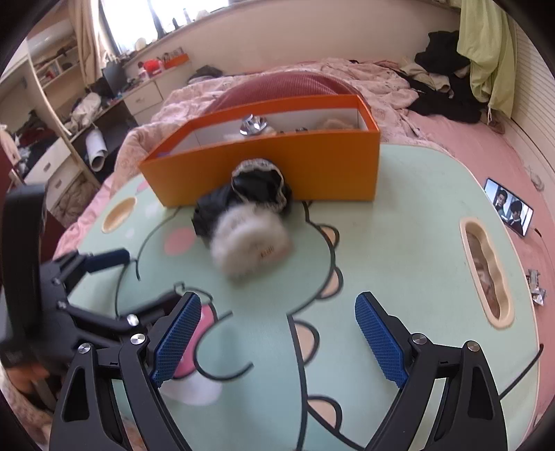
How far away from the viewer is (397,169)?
0.672 ft

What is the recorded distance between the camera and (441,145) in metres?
0.372

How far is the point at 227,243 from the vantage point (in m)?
0.135

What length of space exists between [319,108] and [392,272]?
0.205 m

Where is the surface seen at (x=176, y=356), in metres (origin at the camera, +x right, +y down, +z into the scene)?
(-0.045, 0.054, 0.077)

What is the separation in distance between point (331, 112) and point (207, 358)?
0.910 feet

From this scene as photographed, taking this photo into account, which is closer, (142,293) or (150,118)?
(142,293)

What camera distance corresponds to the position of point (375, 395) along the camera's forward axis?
8.6 centimetres

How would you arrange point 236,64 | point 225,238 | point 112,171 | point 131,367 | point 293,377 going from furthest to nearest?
point 112,171 → point 236,64 → point 225,238 → point 293,377 → point 131,367

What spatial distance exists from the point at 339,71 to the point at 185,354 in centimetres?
108.8

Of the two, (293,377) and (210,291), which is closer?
(293,377)

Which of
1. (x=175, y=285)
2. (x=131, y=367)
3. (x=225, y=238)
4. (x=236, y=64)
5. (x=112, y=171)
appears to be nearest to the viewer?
(x=131, y=367)

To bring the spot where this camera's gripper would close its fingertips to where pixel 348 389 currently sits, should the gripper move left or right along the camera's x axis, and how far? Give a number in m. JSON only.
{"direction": "right", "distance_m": 0.039}

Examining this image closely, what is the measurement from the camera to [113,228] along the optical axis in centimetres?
24.7

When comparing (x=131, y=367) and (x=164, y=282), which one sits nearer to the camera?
(x=131, y=367)

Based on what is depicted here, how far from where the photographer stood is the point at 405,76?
692mm

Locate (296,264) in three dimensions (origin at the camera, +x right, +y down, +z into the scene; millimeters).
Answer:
(14, 21, 155)

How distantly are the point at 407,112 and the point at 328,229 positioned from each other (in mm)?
693

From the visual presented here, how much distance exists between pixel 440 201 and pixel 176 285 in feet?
0.843

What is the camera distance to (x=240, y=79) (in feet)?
2.504

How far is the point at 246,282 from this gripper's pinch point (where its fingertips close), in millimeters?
34

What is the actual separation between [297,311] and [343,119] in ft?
0.720

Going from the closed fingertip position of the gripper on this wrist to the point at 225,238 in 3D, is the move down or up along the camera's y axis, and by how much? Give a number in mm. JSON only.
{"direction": "up", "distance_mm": 35}

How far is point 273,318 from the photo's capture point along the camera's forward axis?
13.2cm

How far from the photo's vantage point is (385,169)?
0.208 meters

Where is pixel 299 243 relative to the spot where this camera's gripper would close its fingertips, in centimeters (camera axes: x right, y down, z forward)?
(1.6, -3.1, 3.8)

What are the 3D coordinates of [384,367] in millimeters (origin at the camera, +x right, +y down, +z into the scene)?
(46, 56, 71)
